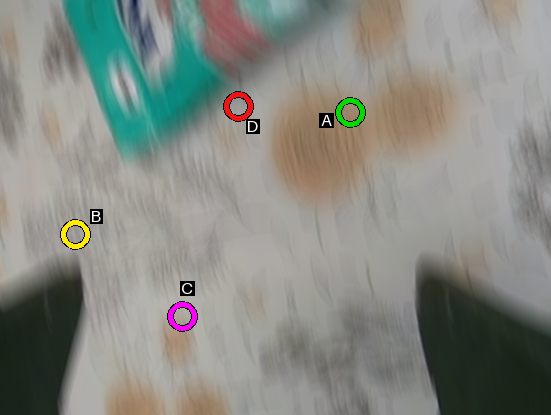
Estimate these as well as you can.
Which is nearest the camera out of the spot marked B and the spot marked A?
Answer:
the spot marked A
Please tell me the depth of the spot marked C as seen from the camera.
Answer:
0.290 meters
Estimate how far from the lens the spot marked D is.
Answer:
0.270 meters
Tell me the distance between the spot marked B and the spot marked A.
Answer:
0.163 meters
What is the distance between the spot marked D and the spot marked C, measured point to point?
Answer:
0.105 meters
